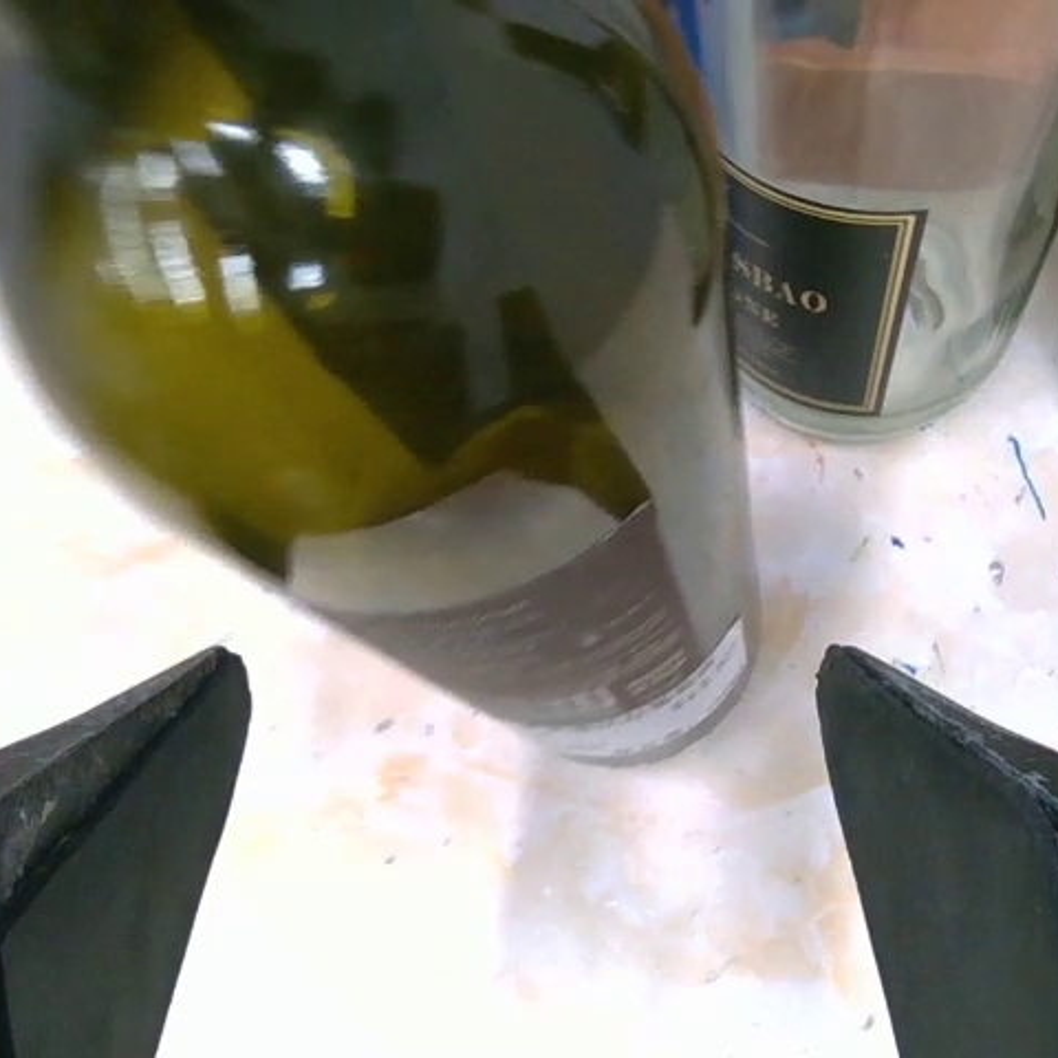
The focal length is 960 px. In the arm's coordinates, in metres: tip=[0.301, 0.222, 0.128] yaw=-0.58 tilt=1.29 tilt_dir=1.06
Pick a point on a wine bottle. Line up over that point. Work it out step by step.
Wine bottle: at (353, 210)
Where the gripper would land: (532, 666)
Gap right in the image ≈ 0.009 m, after correcting for the viewing angle (in raw pixels, the point is left of the landing spot)
Gap up in the image ≈ 0.007 m
Image right, in the arm's axes = (cos(yaw), sin(yaw)) = (cos(-0.58), sin(-0.58)) = (0.836, -0.548)
Image up, in the arm's axes = (-sin(yaw), cos(yaw)) = (0.548, 0.836)
Move = gap right * image right + gap up * image up = 0.009 * (0.836, -0.548) + 0.007 * (0.548, 0.836) = (0.011, 0.001) m
New position = tip + move = (0.301, 0.222) + (0.011, 0.001) = (0.312, 0.223) m
Length of the move = sqrt(0.011^2 + 0.001^2) = 0.011 m
Lined up before moving (within 0.02 m)? 0.011 < 0.02, so yes
